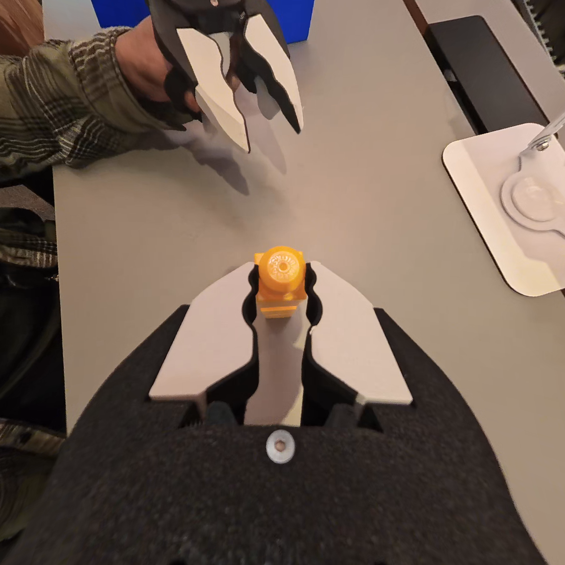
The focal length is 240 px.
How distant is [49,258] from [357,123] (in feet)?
1.57

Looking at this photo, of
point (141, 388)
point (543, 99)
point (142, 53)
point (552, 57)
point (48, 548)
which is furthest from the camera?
point (552, 57)

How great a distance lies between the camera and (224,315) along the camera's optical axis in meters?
0.09

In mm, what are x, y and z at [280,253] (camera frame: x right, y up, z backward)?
(-1, 16, -130)

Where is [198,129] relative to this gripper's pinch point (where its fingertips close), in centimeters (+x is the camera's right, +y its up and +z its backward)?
(-11.9, 20.7, -19.1)

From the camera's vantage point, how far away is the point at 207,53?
183mm

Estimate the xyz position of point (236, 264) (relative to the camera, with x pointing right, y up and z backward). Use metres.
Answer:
(-0.057, 0.023, -0.290)

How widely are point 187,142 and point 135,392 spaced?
14.23 inches

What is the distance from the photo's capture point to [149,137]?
13.03 inches

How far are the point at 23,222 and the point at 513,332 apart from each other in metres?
0.70

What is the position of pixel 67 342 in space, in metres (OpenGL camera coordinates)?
(-0.241, -0.067, -0.266)

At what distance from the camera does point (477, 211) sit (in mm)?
306

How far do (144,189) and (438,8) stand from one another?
22.07 inches

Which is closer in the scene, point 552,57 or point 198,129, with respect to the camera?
point 198,129

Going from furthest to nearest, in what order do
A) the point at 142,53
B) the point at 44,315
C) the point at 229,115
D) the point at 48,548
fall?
the point at 44,315
the point at 142,53
the point at 229,115
the point at 48,548

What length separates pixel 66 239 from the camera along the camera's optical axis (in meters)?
0.29

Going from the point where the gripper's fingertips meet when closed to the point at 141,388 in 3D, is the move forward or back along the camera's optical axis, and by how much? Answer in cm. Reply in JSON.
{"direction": "back", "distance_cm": 8.0}

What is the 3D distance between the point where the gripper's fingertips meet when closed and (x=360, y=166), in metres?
0.26

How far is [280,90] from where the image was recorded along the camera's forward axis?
0.675 feet

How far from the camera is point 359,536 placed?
3.8 cm

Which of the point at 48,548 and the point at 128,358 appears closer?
the point at 48,548

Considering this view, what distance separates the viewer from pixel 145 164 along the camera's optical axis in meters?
0.32

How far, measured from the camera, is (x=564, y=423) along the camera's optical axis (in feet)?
0.83

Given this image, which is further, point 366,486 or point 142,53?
point 142,53

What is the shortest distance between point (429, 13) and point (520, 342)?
52.9 cm

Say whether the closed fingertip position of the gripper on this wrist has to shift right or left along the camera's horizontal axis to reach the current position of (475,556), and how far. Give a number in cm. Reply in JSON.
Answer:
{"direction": "right", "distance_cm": 3.0}

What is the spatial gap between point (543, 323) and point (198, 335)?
1.274 feet
